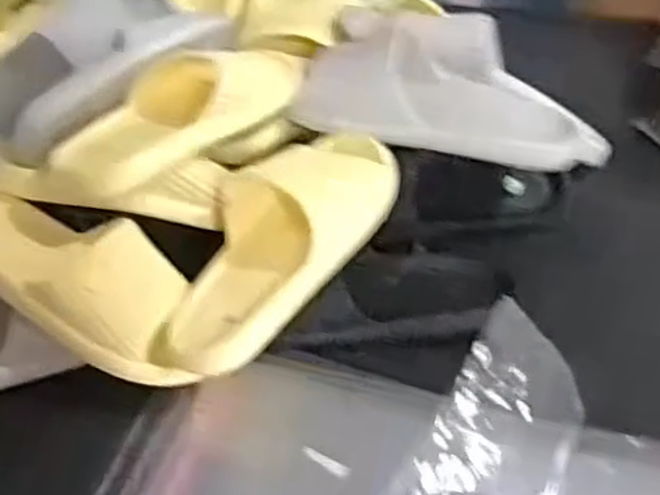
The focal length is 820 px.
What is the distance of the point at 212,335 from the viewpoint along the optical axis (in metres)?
0.601

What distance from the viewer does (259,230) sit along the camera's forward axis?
66.0 cm

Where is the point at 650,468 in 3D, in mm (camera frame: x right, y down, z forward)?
(205, 146, 571)

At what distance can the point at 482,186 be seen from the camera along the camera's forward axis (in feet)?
2.455

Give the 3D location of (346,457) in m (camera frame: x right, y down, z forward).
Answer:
(0.010, 0.145, 0.565)

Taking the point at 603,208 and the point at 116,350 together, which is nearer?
the point at 116,350

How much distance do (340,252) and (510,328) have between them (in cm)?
15.7

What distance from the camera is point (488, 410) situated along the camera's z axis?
494 mm

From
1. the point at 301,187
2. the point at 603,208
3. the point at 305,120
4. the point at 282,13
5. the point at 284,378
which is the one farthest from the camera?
the point at 603,208

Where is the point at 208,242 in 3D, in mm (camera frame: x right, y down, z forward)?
(-103, -4, 679)

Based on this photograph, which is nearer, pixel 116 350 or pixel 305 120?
pixel 116 350

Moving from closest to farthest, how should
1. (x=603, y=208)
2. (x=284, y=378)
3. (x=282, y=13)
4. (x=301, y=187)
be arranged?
(x=284, y=378) → (x=301, y=187) → (x=282, y=13) → (x=603, y=208)

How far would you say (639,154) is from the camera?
0.979m

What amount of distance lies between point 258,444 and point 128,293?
0.157 metres

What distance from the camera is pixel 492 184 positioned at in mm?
754

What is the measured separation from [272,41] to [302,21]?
0.130 feet

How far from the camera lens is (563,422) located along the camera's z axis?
0.531m

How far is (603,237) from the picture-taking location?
3.298 ft

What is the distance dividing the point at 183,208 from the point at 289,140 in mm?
132

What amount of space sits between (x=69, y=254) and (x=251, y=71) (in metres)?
0.234

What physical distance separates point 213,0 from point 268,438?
0.511 meters

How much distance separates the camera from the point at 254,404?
23.08 inches
